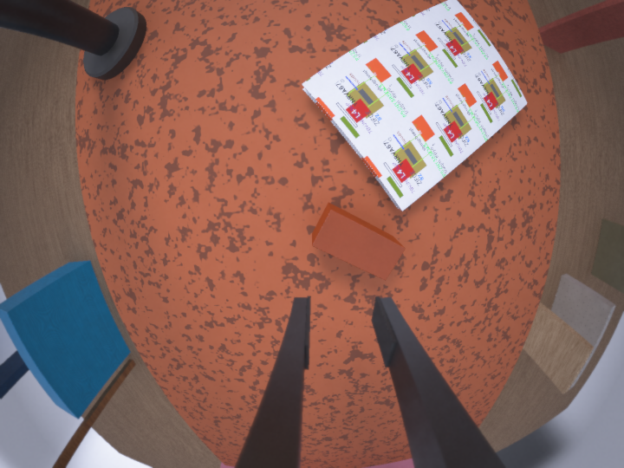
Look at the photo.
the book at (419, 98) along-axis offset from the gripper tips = 10 cm
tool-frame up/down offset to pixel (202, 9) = up: 23 cm
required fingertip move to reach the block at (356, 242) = right: 2 cm, up: 1 cm, forward: 8 cm
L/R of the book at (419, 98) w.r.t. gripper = right
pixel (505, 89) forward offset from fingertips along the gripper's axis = 10 cm
